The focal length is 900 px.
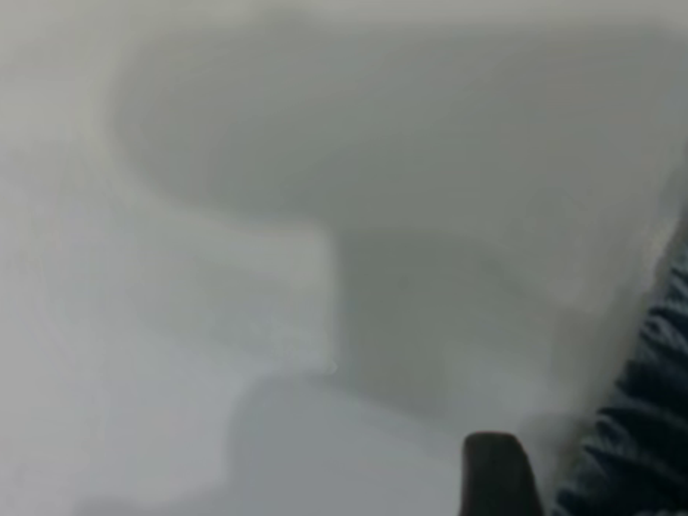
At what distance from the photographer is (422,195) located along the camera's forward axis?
0.142m

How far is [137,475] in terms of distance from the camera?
144mm

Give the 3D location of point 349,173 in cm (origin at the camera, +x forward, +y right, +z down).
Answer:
(14.2, 0.1, -1.3)

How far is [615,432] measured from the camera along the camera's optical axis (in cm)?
13.6

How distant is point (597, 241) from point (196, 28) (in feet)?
0.231

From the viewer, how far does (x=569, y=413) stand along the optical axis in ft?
0.472

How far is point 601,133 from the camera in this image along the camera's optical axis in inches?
5.60

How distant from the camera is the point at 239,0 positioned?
0.140 m

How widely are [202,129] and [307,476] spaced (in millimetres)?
58

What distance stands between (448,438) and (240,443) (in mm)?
33

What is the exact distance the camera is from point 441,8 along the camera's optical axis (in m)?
0.141

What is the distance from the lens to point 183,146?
14.1cm

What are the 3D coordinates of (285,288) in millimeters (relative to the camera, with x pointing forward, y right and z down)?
(143, -9, 5)

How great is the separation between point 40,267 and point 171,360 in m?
0.025

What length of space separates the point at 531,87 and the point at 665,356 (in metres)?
0.046

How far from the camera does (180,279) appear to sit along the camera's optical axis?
0.466 ft

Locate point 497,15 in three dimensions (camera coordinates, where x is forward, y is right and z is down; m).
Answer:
(0.141, 0.024, -0.037)

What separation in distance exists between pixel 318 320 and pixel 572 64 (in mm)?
56
